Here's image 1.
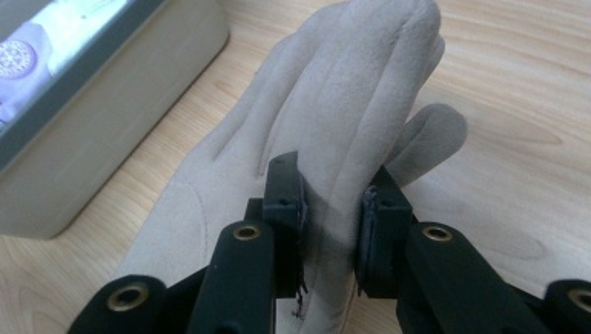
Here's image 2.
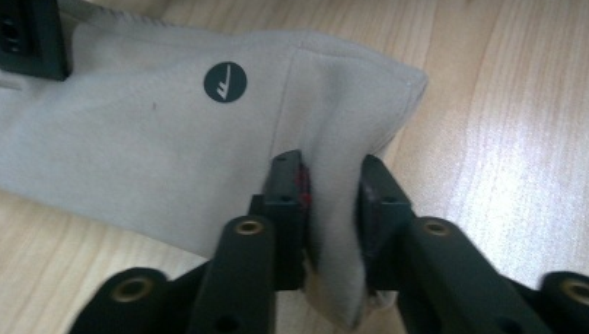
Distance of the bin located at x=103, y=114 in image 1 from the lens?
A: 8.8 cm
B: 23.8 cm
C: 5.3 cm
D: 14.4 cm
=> B
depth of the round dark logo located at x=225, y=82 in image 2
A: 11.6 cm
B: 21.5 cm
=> A
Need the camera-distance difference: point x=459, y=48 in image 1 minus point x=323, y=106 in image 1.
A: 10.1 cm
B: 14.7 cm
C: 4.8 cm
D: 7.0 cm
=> B
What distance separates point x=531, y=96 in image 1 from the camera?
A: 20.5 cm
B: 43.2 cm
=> A
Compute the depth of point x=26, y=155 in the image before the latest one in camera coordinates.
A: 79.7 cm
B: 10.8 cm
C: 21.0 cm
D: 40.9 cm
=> C
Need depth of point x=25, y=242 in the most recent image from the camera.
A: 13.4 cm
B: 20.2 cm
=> A
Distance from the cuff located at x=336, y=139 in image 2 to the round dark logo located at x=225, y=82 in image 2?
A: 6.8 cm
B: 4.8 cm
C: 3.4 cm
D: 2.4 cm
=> B
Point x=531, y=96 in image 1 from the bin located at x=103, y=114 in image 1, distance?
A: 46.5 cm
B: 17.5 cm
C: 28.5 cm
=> C
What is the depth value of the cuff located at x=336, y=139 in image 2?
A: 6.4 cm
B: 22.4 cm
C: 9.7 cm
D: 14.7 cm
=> C
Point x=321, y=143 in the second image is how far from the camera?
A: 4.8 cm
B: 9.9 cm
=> B
